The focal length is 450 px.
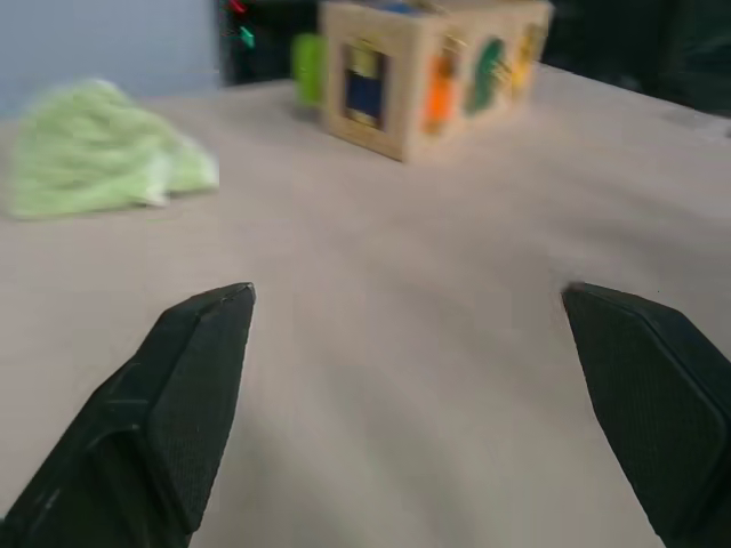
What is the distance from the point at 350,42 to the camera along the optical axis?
1.423 ft

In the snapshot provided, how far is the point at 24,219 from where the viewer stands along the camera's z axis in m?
0.340

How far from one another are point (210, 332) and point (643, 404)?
2.83 inches

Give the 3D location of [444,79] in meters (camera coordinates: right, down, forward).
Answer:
(0.076, -0.189, 0.434)

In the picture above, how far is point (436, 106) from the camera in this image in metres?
0.445

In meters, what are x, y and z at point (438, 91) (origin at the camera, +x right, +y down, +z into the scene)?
(0.070, -0.177, 0.436)

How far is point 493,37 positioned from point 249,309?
1.517 ft

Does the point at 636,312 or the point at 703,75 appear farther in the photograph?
the point at 703,75

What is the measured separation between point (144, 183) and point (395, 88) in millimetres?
240

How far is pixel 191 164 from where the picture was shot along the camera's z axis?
14.68 inches

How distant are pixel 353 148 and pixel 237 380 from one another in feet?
1.408

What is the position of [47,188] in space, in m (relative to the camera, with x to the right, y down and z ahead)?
(-0.255, -0.069, 0.358)

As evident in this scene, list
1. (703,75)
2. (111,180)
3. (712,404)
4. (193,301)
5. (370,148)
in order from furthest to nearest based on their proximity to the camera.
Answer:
(703,75) > (370,148) > (111,180) > (193,301) > (712,404)

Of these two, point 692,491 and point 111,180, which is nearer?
point 692,491

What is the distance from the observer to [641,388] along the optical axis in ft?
0.239

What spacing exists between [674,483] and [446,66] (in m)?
0.427

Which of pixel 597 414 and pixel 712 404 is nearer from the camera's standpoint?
pixel 712 404

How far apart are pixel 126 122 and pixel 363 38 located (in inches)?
8.86

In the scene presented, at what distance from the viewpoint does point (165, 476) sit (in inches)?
2.39

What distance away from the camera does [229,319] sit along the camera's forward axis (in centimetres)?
8.4

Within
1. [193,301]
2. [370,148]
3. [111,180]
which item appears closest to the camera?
[193,301]

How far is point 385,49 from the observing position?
0.415 m

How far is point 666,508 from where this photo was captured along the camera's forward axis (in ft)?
0.219
